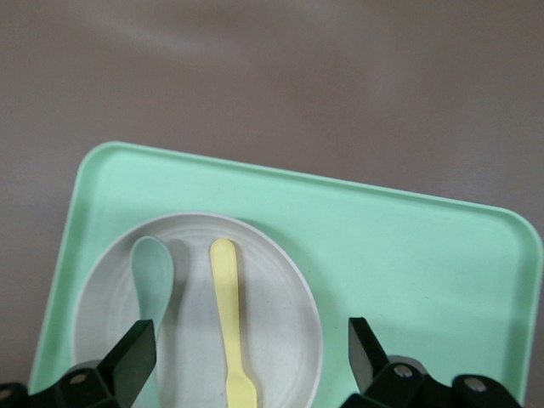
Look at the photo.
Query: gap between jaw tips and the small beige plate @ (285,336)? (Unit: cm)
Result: About 11.1 centimetres
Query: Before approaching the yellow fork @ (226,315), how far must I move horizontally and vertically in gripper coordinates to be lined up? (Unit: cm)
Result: Left: 2.6 centimetres, down: 3.9 centimetres
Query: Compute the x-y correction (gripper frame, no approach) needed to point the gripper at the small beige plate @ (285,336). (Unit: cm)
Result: Right: 2.1 centimetres, down: 5.6 centimetres
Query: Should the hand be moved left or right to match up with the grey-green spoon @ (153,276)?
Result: Left
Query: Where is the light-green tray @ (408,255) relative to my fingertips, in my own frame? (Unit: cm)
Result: Right: 11.8 centimetres, up: 0.9 centimetres, forward: 9.5 centimetres
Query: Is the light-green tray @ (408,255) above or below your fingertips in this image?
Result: Above
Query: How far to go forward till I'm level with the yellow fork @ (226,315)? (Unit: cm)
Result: About 9.4 centimetres
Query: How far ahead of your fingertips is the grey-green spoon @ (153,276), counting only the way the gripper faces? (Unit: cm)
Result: About 9.6 centimetres
